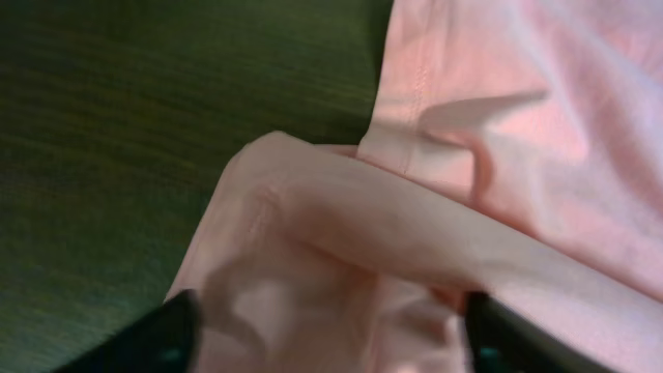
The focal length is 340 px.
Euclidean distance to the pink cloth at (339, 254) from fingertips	1.1 in
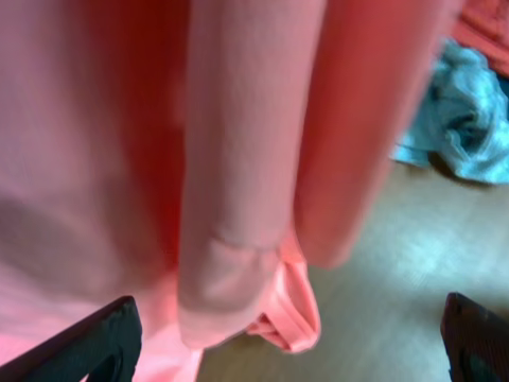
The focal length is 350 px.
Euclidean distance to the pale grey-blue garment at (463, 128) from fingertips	15.1 in
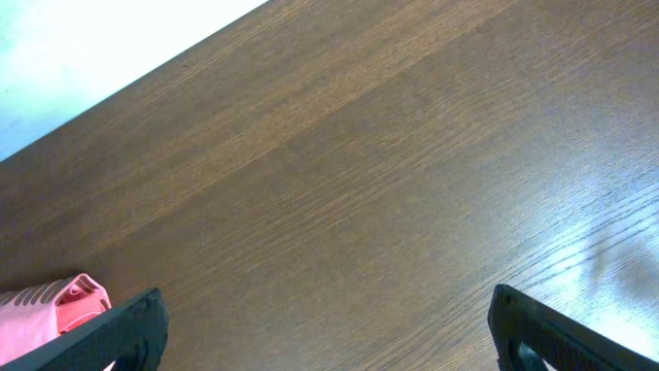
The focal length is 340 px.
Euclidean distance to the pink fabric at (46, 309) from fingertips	13.8 in
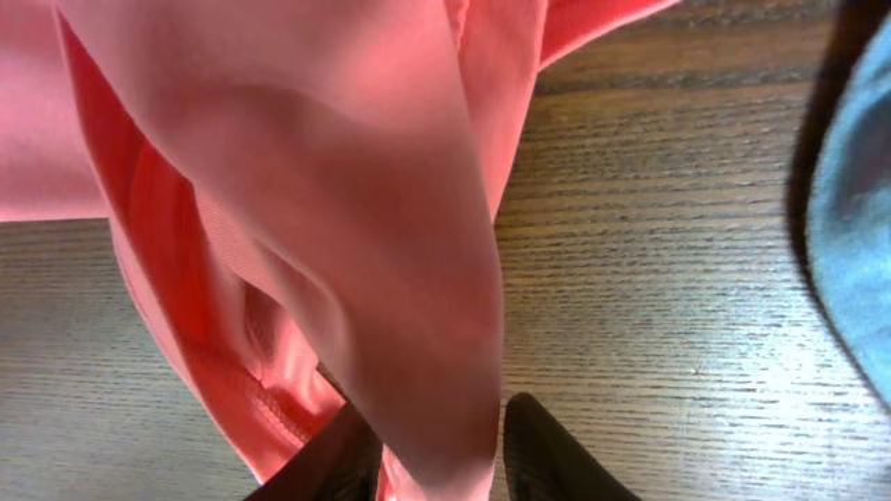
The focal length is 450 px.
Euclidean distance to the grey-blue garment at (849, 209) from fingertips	3.4 in
